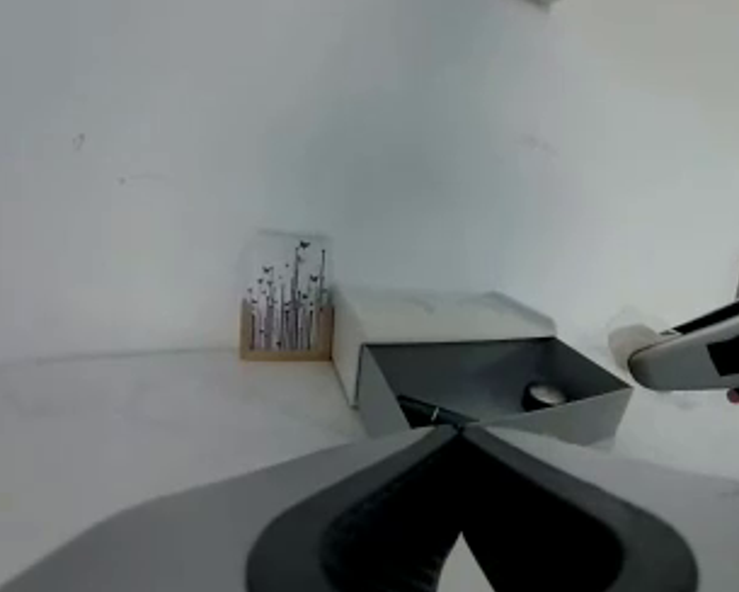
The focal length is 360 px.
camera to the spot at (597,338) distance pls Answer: approximately 621 mm
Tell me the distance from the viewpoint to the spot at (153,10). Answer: approximately 312 mm
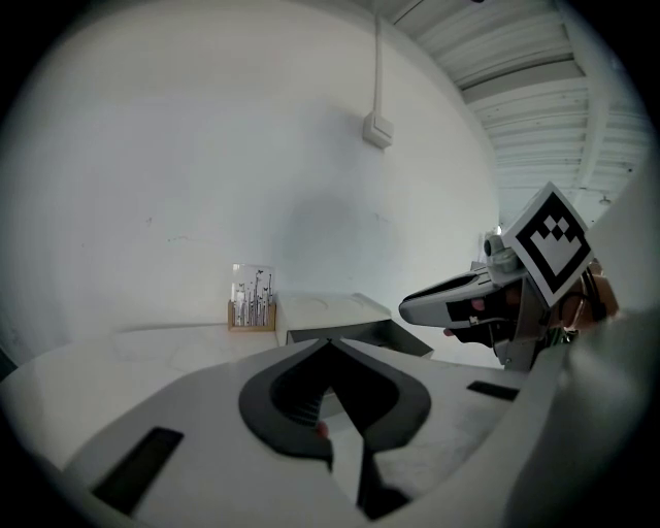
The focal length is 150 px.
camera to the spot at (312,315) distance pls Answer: approximately 293 mm
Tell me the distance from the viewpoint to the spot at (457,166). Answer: approximately 638 mm
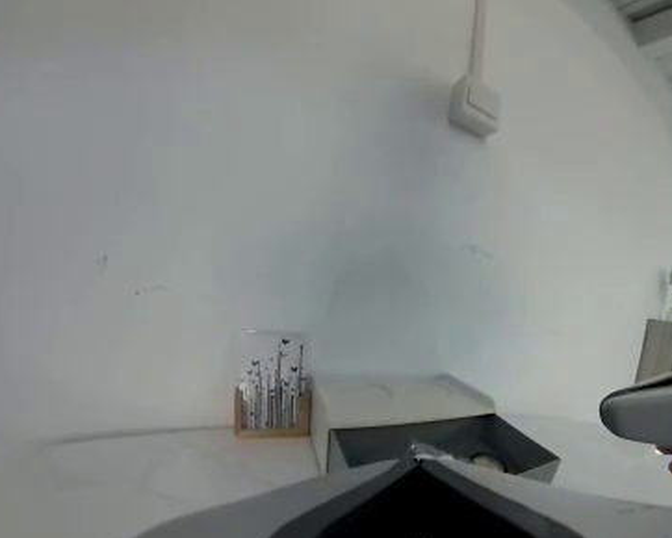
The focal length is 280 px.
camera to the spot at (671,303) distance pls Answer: approximately 724 mm
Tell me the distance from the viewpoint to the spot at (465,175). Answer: approximately 469 mm
